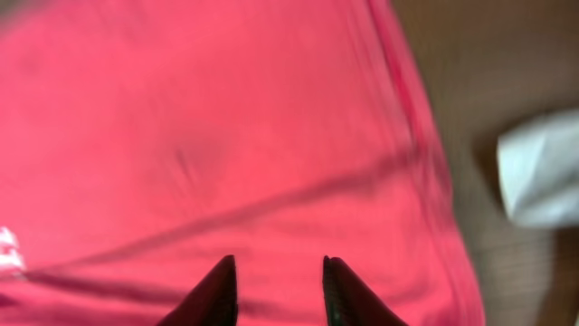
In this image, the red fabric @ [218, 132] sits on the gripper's left.
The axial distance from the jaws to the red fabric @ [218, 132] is 12.6 centimeters.
